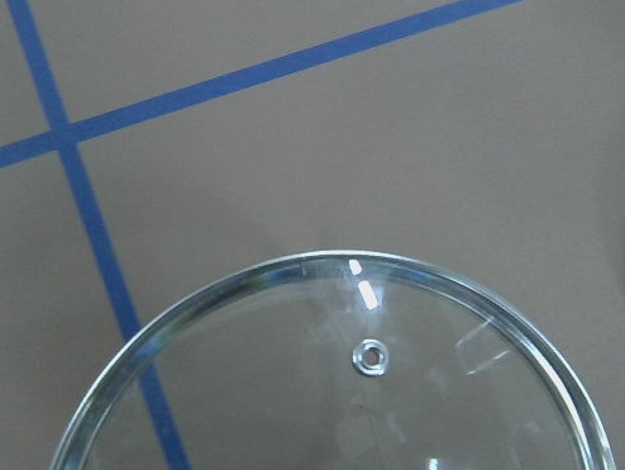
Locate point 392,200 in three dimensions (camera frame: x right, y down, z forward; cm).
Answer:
(4.1, -1.7, 29.9)

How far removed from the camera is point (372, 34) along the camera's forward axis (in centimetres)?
30.1

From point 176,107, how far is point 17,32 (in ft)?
0.282

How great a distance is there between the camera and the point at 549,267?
0.302 meters

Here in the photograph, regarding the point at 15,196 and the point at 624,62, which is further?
the point at 624,62

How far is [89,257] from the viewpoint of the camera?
289mm

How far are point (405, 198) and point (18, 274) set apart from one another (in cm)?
19.4

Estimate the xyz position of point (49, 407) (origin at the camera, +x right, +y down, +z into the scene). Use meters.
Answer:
(-0.126, 0.082, 0.286)

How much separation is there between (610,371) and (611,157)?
112 millimetres

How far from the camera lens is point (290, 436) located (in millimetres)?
269

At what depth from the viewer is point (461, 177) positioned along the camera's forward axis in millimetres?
301

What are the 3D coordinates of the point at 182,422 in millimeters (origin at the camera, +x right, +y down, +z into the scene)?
(-60, 87, 276)

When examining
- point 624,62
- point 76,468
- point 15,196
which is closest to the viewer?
point 76,468

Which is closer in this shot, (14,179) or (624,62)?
(14,179)

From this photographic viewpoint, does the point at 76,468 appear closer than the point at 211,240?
Yes

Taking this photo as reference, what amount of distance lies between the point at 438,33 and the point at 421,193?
0.084 metres

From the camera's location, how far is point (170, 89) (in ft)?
0.965

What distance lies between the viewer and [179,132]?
0.294m

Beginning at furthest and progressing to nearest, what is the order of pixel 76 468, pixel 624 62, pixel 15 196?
pixel 624 62 > pixel 15 196 > pixel 76 468

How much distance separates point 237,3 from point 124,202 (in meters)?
0.115

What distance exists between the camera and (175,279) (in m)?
0.291

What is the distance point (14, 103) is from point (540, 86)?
267 mm

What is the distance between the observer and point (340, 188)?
29.7 cm
